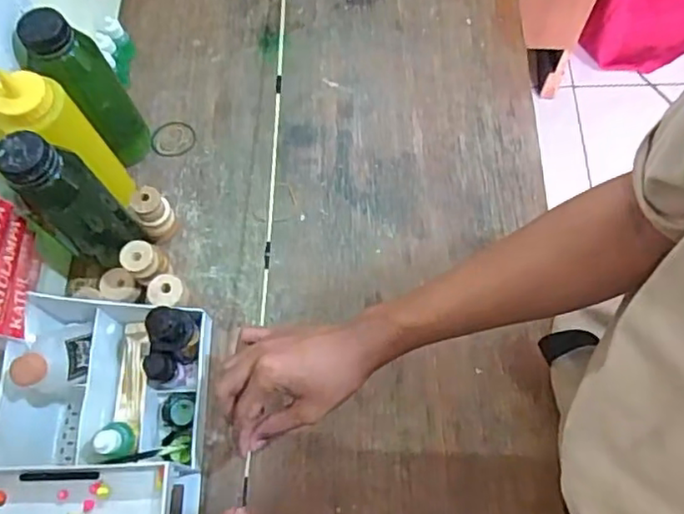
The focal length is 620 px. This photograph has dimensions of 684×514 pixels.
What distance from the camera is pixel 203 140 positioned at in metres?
0.70

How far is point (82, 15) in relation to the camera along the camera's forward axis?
0.68 m

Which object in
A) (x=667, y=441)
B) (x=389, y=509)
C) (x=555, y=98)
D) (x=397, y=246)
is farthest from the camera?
(x=555, y=98)

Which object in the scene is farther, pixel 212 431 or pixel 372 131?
pixel 372 131

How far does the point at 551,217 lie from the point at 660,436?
162 millimetres

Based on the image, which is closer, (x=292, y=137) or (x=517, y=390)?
(x=517, y=390)

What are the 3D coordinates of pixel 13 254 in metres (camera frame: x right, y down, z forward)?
(-0.265, -0.003, 0.514)

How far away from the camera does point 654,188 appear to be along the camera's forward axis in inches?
13.78

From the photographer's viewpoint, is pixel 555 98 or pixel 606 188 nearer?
pixel 606 188

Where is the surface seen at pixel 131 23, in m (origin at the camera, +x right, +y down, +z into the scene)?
(-0.261, -0.290, 0.773)

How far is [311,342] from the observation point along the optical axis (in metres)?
0.48

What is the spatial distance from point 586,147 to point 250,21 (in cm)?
111.5

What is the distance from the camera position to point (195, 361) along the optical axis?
596 millimetres

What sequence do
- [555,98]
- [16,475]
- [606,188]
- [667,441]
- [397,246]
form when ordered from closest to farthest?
[667,441] → [606,188] → [16,475] → [397,246] → [555,98]

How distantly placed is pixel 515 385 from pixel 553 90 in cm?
118.5

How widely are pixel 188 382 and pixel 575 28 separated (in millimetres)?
1175

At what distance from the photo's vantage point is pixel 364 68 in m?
0.73

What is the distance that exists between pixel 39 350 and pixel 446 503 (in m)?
0.36

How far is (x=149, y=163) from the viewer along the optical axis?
2.248 ft

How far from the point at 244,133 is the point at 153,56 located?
168mm

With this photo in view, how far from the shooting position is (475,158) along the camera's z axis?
675 mm

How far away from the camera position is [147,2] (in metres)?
0.78

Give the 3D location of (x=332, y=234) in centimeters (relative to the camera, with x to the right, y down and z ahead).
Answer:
(-0.9, -2.4, 65.1)
